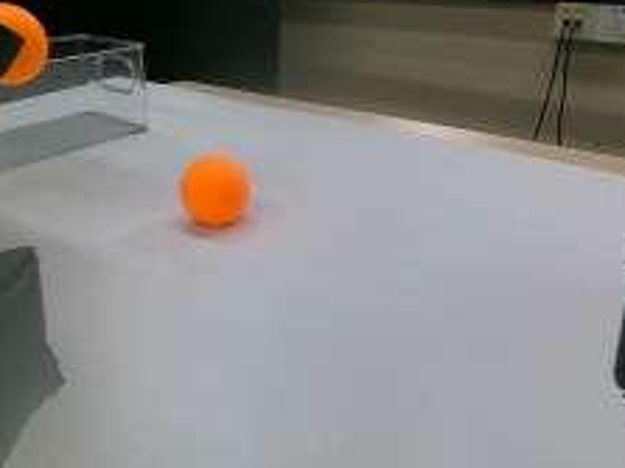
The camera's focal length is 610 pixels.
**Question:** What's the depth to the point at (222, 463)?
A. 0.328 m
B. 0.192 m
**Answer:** B. 0.192 m

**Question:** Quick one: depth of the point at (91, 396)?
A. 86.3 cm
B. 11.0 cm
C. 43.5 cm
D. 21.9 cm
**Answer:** D. 21.9 cm

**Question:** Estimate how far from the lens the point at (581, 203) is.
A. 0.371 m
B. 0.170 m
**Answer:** A. 0.371 m

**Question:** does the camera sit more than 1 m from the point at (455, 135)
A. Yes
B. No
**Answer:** B. No

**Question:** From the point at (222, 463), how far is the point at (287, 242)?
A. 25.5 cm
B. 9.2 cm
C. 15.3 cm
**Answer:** C. 15.3 cm

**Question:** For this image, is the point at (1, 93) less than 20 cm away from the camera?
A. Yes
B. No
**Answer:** B. No

